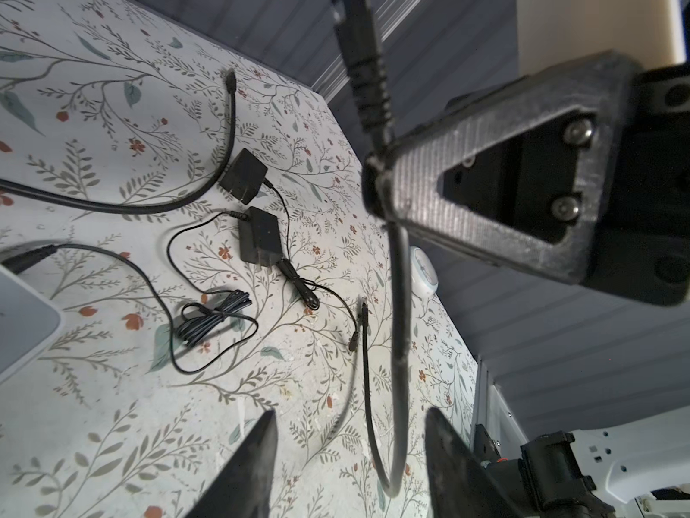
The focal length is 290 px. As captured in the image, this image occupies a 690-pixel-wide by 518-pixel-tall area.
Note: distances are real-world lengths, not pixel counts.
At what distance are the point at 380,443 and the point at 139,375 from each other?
24.7 centimetres

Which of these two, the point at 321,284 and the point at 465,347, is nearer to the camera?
the point at 321,284

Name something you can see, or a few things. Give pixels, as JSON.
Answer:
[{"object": "black cable", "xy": [400, 314]}]

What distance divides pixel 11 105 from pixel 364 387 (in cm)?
37.1

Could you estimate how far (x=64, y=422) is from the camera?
0.153 metres

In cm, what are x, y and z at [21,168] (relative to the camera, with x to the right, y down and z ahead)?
(-20.7, -5.4, 18.9)

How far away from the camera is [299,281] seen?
318mm

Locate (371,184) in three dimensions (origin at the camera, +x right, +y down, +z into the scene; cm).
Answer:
(0.7, -1.8, 7.6)

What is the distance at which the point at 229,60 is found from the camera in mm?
447

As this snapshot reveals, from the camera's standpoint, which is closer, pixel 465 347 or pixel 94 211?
pixel 94 211

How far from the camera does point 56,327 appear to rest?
151mm

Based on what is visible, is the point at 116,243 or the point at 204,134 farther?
the point at 204,134

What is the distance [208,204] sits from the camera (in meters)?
0.291

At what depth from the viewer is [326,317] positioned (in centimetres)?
34.7

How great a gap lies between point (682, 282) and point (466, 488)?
0.278 ft

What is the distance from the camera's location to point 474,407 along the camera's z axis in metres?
0.557

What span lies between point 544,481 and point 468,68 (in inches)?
26.26

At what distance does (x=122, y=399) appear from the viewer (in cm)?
17.5
